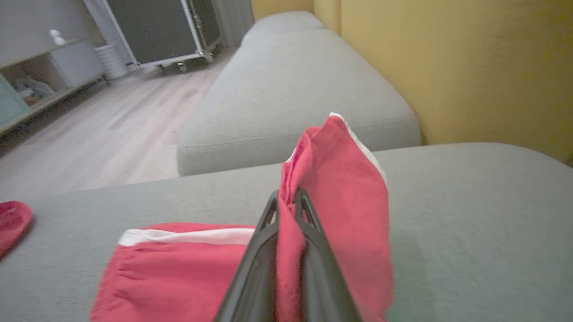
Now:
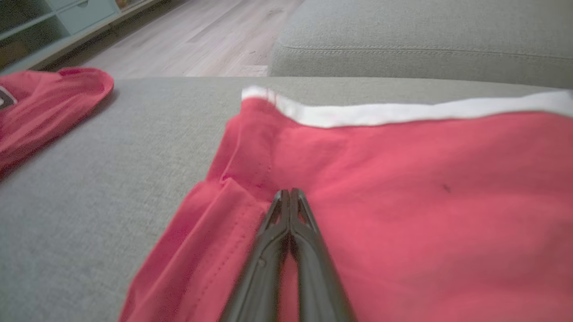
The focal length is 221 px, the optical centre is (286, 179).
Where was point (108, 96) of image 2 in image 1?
[27, 226]
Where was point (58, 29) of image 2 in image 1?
out of view
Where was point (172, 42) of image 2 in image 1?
[90, 132]
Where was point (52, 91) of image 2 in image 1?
out of view
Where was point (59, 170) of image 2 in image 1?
out of view
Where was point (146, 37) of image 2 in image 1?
[61, 130]
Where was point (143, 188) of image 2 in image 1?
[63, 301]
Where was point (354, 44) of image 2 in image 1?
[235, 139]
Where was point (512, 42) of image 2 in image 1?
hidden
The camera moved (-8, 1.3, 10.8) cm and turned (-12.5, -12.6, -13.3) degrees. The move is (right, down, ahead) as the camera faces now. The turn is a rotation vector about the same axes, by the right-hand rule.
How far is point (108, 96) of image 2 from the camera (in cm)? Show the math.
In image 1: (27, 226)
Lens distortion: too large to triangulate
Estimated depth ≈ 25.3 cm
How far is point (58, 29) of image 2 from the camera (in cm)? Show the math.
In image 1: out of view, so can't triangulate
Estimated depth ≈ 139.1 cm
